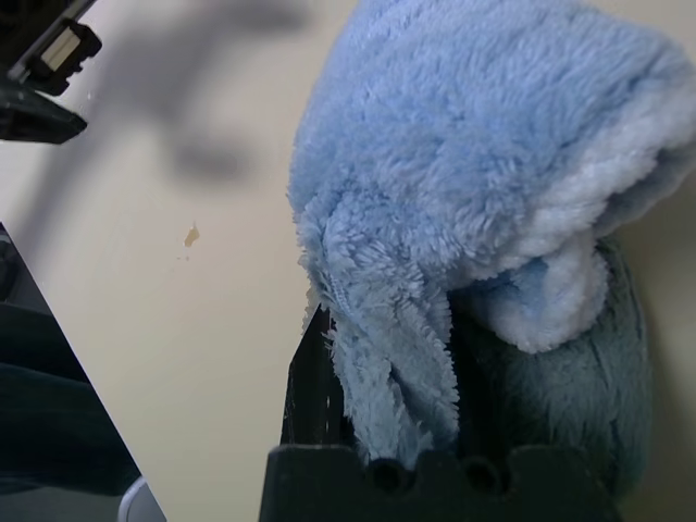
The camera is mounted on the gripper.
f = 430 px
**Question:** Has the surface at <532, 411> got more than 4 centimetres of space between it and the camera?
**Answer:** yes

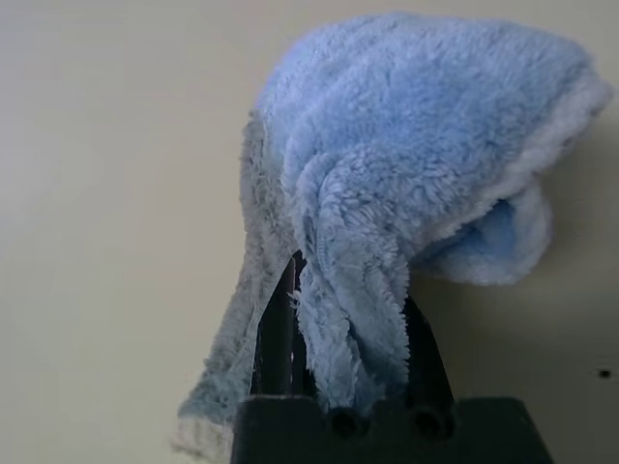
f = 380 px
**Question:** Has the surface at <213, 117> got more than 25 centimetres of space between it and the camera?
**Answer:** no

